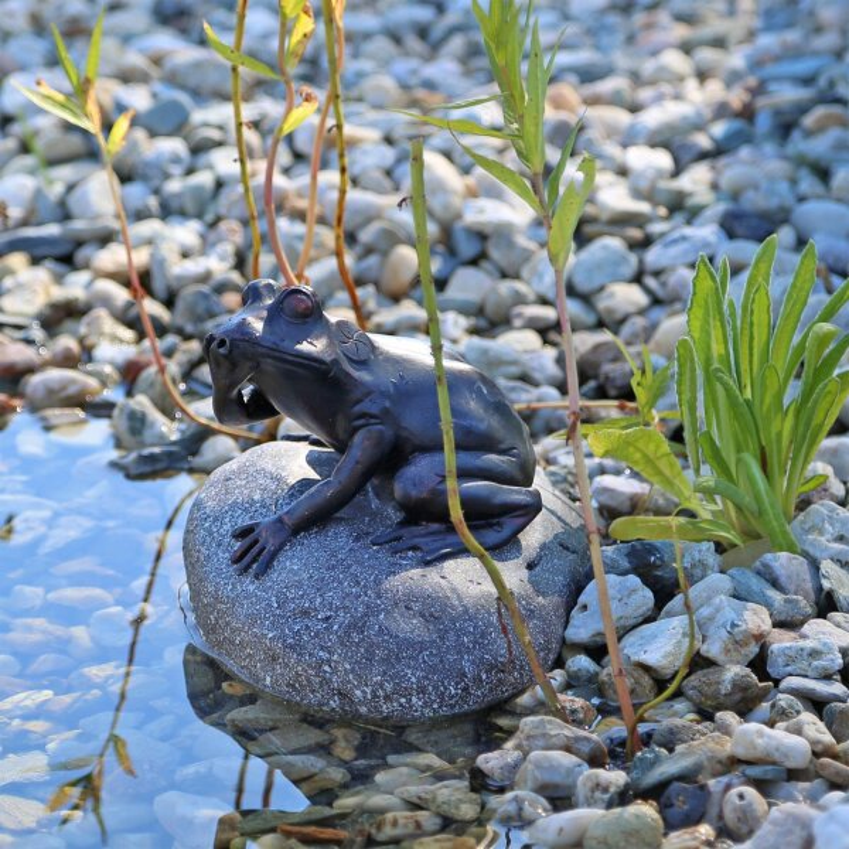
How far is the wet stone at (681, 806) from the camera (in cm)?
287.7
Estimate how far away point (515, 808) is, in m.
2.99
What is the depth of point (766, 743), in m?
2.96
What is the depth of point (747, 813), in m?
2.81
